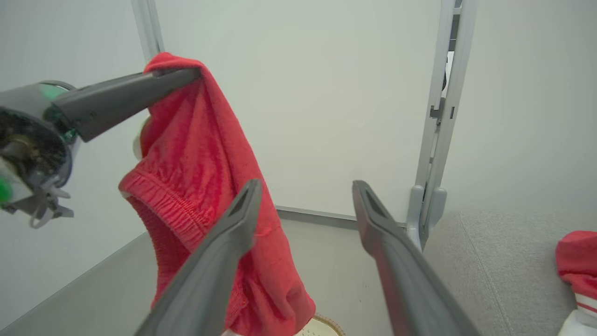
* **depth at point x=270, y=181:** 95 centimetres.
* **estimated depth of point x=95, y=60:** 64 centimetres.
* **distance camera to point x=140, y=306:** 65 centimetres.
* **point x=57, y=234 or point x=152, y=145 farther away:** Point x=57, y=234.
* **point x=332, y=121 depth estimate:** 78 centimetres.
